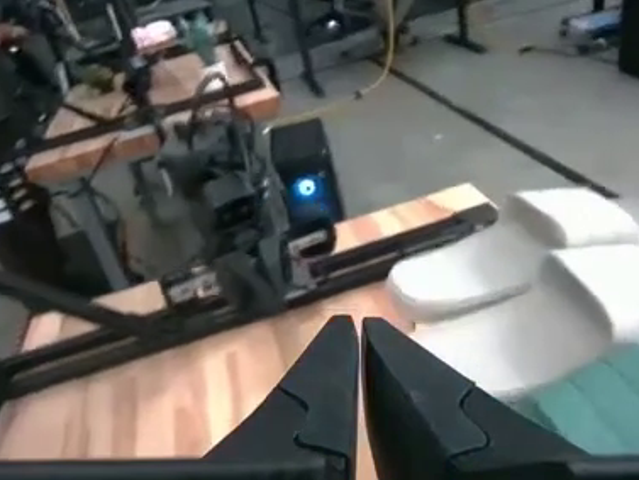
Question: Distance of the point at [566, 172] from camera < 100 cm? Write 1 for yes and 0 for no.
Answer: 0

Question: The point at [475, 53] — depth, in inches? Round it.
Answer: 174 in

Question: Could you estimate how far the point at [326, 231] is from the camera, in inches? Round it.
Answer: 23 in

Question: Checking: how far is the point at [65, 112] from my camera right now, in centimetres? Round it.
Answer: 195 cm

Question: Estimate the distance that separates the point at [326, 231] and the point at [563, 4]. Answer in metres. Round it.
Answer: 4.98 m

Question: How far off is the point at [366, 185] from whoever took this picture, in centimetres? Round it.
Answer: 289 cm

